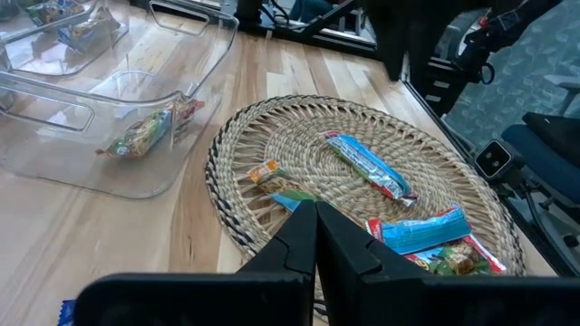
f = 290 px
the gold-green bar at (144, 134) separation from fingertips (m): 0.242
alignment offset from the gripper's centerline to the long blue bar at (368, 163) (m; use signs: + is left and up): [-0.079, -0.061]
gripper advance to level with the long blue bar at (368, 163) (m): 0.233
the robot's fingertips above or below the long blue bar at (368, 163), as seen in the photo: below
